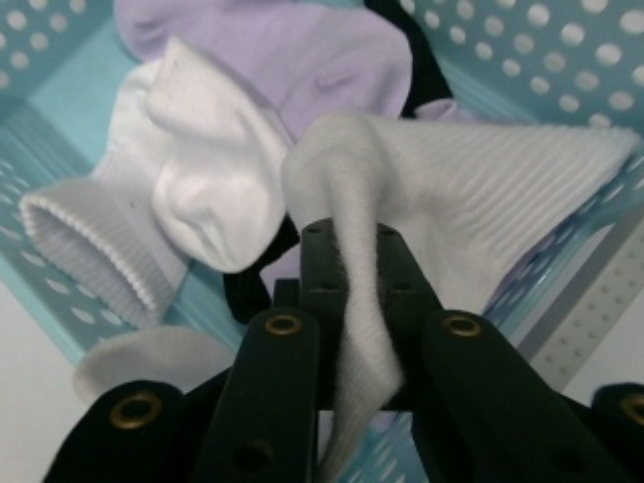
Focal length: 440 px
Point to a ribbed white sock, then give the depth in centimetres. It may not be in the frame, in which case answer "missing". (479, 182), 14.8 centimetres
